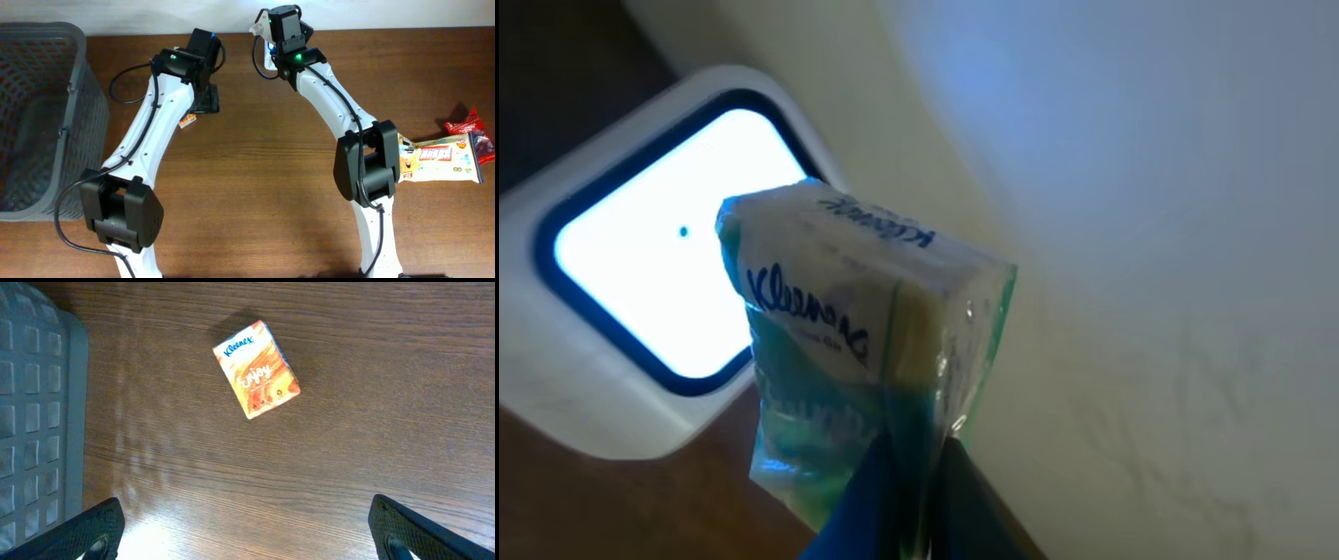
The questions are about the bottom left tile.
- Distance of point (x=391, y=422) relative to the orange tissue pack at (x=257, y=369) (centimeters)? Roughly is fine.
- About 13 centimetres.
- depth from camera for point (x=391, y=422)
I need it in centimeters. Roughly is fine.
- About 23 centimetres.
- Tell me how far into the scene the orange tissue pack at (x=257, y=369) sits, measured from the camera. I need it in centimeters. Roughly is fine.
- About 22 centimetres.
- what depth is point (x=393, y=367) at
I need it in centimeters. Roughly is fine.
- About 22 centimetres.
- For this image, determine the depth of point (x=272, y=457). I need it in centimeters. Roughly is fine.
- About 26 centimetres.
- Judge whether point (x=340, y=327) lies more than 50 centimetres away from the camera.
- No.
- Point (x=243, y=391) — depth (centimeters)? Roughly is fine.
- About 23 centimetres.
